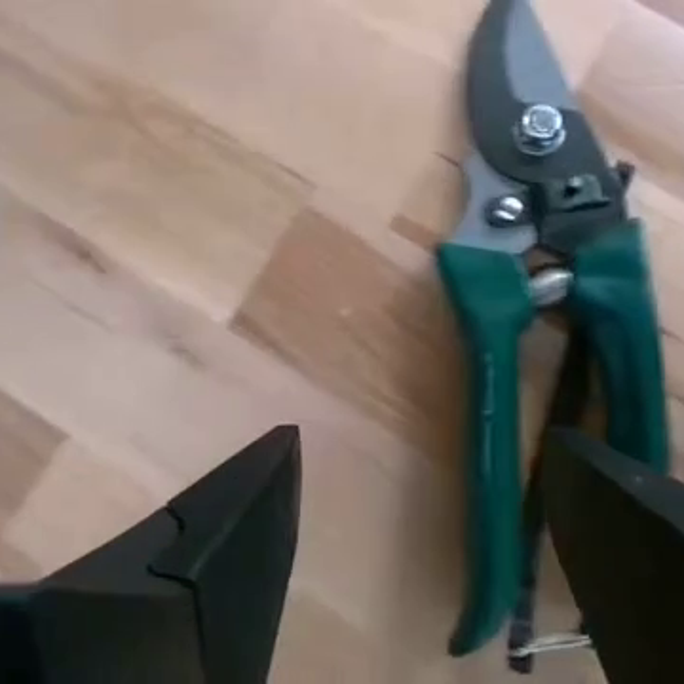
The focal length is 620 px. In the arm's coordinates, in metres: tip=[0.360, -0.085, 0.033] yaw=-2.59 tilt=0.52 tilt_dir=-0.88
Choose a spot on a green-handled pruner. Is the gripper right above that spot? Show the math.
Green-handled pruner: pixel (493, 380)
Where the gripper would land: (430, 442)
Error right in the picture ~ 0.014 m
Error up in the picture ~ 0.015 m
Picture right, in the arm's axes = (cos(yaw), sin(yaw)) = (cos(-2.59), sin(-2.59)) = (-0.852, -0.524)
Picture up, in the arm's axes = (-sin(yaw), cos(yaw)) = (0.524, -0.852)
Move = error right * picture right + error up * picture up = 0.014 * (-0.852, -0.524) + 0.015 * (0.524, -0.852) = (-0.004, -0.020) m
Goal = tip + move = (0.360, -0.085) + (-0.004, -0.020) = (0.356, -0.105) m
Distance to move = sqrt((-0.004)**2 + (-0.020)**2) = 0.02040 m
Lined up (within 0.02 m)? 0.02040 >= 0.02, so no
